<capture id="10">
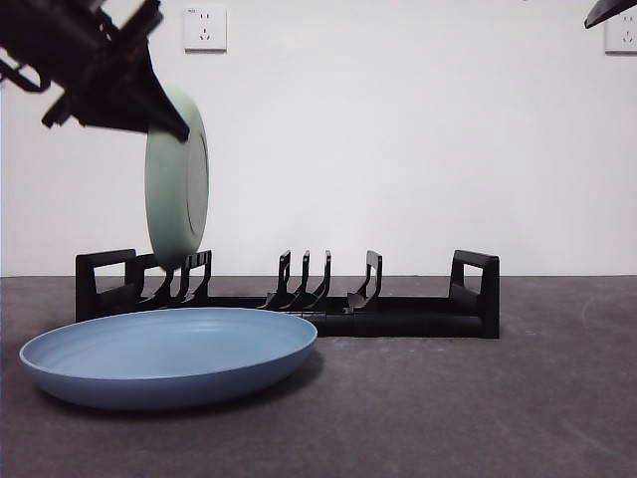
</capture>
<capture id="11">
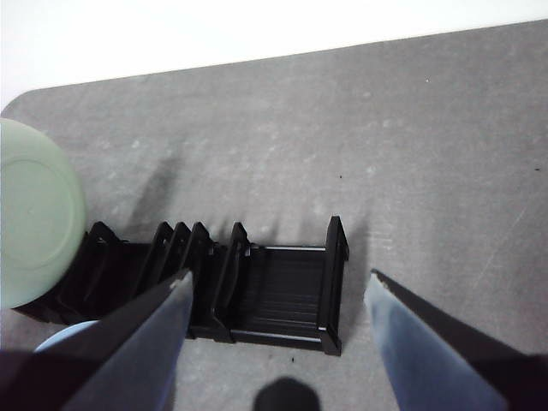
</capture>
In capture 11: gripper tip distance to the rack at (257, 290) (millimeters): 318
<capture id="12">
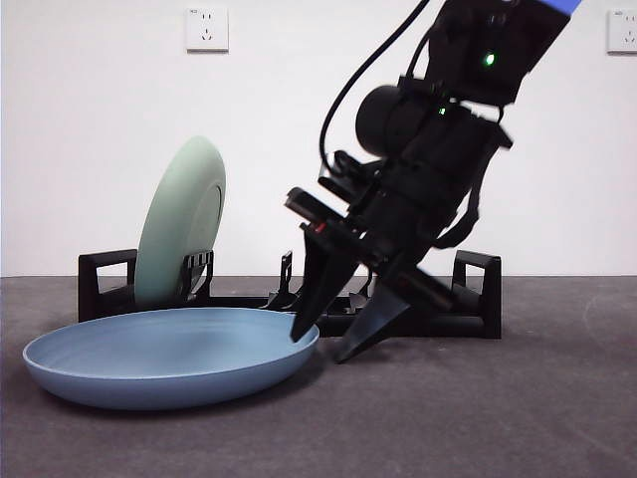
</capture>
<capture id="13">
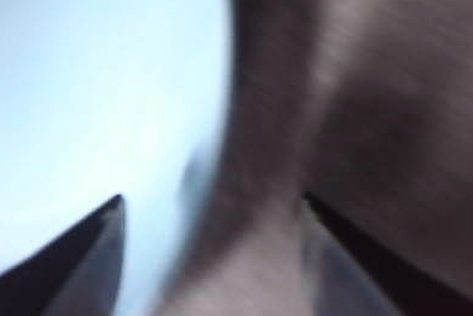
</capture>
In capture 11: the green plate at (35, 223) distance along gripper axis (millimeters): 231
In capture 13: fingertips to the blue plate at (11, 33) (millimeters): 87
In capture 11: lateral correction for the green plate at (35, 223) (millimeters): left by 238
